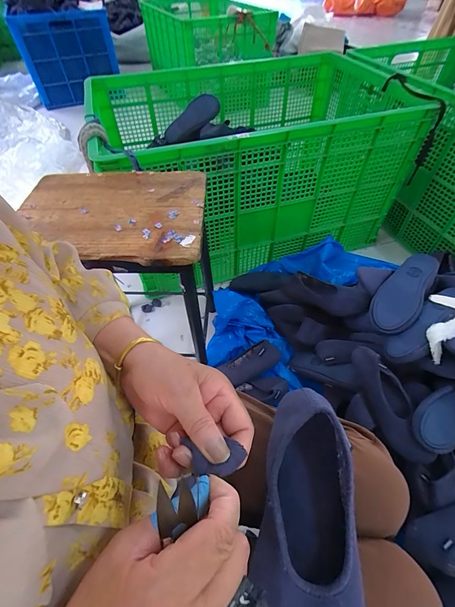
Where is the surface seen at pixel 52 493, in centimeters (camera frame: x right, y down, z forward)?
(-10.4, 11.3, 17.5)

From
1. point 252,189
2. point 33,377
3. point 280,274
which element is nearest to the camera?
point 33,377

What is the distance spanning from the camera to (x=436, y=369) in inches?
25.89

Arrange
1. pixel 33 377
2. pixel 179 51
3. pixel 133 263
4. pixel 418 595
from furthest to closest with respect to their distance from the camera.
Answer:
pixel 179 51 > pixel 133 263 > pixel 418 595 > pixel 33 377

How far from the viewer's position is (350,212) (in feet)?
3.62

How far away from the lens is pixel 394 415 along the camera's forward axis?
2.098ft

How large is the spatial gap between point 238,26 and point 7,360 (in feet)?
8.73

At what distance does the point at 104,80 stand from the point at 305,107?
0.90 metres

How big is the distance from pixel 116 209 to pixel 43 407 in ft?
1.64

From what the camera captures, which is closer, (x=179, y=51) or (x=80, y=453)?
(x=80, y=453)

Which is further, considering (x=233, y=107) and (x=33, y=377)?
(x=233, y=107)

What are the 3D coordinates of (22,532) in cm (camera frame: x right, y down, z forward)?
(-10.8, 12.1, 15.5)

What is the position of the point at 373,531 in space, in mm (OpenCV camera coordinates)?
(164, 256, 329)

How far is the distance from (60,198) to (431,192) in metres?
1.28

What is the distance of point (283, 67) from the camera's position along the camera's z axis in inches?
49.58

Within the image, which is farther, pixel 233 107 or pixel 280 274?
pixel 233 107

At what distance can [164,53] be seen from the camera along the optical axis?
2.23 m

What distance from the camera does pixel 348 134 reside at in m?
0.85

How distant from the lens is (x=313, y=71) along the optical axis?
4.325ft

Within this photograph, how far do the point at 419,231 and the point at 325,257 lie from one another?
0.47 meters

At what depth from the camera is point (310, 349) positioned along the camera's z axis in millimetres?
880

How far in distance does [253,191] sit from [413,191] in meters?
0.75

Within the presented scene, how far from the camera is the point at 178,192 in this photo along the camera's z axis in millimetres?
640
